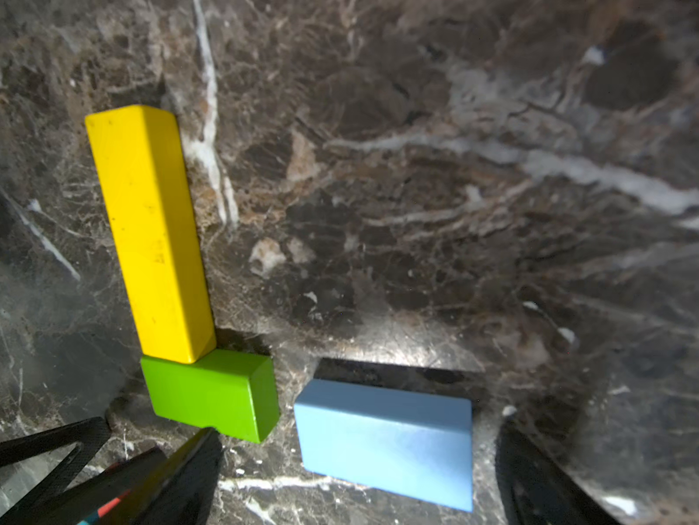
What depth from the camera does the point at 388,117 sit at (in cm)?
8.5

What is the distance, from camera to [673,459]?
0.256ft

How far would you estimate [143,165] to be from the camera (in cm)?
10.2

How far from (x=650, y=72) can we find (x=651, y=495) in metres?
0.106

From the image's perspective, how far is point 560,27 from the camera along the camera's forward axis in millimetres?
66

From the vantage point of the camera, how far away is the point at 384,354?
4.09 inches

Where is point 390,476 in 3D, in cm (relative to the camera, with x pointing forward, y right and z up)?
(9.6, 1.4, -6.6)

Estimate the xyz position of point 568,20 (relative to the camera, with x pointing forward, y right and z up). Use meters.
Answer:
(0.066, 0.049, 0.051)

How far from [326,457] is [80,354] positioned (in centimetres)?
17.5

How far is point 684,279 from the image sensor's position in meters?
0.068

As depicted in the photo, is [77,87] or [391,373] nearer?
[391,373]

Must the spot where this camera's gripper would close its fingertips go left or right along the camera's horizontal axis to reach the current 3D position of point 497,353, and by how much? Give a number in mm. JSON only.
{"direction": "right", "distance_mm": 43}

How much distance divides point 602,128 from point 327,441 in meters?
0.115

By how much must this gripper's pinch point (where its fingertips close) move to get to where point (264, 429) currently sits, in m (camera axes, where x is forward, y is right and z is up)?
(0.024, -0.037, -0.010)

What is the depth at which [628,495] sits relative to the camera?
85mm

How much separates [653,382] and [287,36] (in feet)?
0.448

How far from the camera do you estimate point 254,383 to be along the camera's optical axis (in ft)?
0.368

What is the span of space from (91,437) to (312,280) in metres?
0.177

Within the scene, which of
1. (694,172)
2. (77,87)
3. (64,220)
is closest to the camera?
(694,172)

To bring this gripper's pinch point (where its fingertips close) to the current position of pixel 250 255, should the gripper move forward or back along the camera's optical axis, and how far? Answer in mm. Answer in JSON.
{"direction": "forward", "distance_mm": 20}

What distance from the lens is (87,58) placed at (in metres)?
0.121

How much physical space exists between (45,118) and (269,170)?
0.400 ft

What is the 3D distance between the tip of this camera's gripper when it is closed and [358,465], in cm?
1.3

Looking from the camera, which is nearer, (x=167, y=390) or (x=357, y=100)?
(x=357, y=100)

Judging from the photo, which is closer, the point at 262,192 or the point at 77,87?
the point at 262,192

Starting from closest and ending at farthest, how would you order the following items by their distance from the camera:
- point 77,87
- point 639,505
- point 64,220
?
point 639,505
point 77,87
point 64,220

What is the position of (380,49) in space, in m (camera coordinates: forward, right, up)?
(0.081, 0.009, 0.054)
